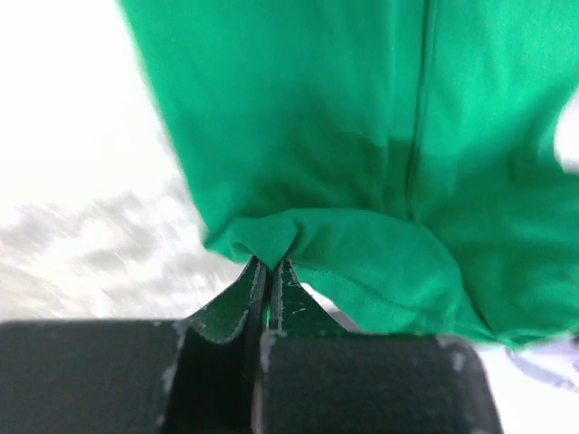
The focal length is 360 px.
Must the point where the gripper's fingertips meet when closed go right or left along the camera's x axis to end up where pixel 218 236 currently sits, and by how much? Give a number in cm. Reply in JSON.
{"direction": "left", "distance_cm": 3.4}

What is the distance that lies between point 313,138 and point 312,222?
0.152 feet

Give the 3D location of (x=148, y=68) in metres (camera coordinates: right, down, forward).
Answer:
(-0.055, -0.060, 0.140)

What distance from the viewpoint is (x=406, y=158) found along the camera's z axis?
192 millimetres

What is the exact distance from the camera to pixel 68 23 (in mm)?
124

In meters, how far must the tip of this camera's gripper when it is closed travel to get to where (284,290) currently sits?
0.049

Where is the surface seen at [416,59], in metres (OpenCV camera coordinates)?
(0.060, -0.075, 0.165)

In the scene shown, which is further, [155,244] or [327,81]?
[155,244]

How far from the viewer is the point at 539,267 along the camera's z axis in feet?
0.580

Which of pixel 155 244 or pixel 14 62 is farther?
pixel 155 244

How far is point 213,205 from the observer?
0.619 ft

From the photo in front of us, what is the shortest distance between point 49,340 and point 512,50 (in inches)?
8.48

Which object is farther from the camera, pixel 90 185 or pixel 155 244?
pixel 155 244

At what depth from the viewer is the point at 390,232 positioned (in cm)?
16.5

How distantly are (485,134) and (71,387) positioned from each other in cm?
21.7

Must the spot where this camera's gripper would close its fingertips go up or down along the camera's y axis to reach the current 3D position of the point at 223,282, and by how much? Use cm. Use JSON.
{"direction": "down", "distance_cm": 2.5}

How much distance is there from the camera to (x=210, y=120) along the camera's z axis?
0.160 meters

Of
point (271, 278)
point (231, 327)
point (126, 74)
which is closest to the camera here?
point (231, 327)

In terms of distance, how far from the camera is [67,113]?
14.4cm

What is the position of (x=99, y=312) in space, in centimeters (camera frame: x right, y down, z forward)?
(-12.2, 6.0, 22.6)

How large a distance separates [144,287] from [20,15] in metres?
0.151

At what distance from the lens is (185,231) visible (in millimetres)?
201

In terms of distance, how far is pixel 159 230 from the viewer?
7.70 inches

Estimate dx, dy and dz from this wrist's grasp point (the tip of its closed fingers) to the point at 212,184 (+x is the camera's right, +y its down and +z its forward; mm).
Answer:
(-33, -35, 32)

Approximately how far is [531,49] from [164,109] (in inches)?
7.15

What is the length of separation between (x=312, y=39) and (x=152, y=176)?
98 mm

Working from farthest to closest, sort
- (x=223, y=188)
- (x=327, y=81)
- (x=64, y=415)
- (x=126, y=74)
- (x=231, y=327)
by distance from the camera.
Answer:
(x=223, y=188) > (x=327, y=81) > (x=126, y=74) > (x=231, y=327) > (x=64, y=415)
